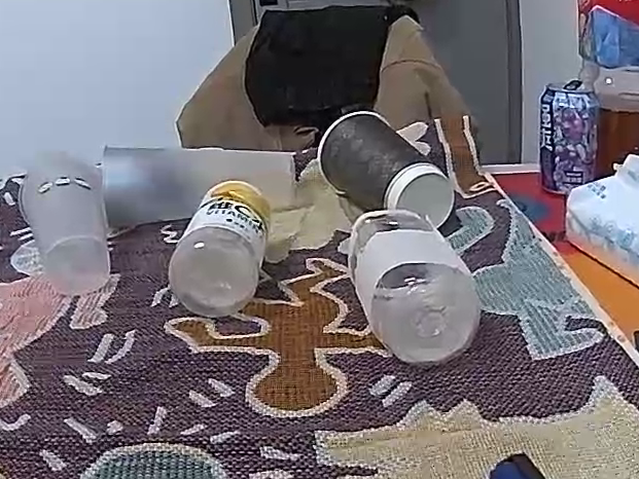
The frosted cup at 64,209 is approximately 67 mm in width.
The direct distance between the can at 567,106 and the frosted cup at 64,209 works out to 500 mm.
